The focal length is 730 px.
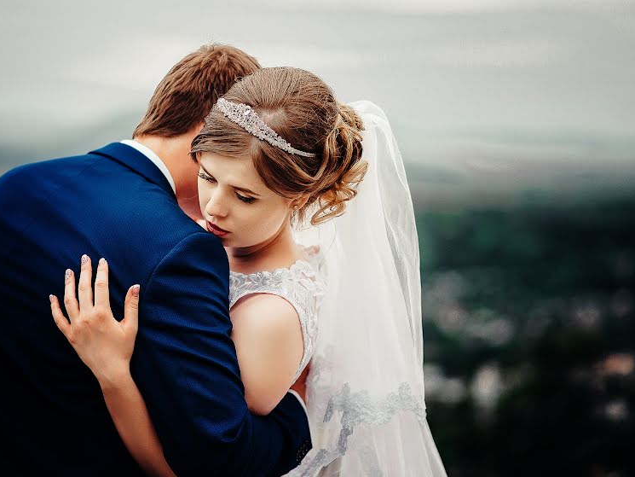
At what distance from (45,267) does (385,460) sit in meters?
1.04

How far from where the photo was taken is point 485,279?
12.1ft

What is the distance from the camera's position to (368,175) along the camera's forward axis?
200cm

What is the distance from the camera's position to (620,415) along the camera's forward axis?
3.69 m

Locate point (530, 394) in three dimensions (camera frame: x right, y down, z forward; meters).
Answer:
(1.08, 0.79, 3.71)

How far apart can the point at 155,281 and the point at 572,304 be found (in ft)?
9.11

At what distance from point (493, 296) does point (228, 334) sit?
8.13 ft

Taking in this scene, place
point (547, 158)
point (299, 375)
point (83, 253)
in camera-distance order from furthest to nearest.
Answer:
1. point (547, 158)
2. point (299, 375)
3. point (83, 253)

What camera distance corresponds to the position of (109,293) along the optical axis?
142 cm

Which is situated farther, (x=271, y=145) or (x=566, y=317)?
(x=566, y=317)

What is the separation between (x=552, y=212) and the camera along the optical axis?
361 centimetres

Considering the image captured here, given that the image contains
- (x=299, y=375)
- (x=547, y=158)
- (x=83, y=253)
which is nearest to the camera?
(x=83, y=253)

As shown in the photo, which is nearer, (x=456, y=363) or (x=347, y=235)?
(x=347, y=235)

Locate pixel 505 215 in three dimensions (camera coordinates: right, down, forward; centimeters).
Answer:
(93, -11, 363)

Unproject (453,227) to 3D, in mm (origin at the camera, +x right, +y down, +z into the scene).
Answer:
(686, -56, 3706)

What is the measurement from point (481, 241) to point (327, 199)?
6.79ft

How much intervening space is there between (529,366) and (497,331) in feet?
0.78

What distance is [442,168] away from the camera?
3.61m

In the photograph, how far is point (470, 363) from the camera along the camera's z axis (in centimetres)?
374

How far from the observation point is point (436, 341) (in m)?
3.74

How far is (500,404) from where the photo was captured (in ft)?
12.3

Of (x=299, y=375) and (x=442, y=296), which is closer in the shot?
(x=299, y=375)

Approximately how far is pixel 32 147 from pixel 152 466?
7.66 feet
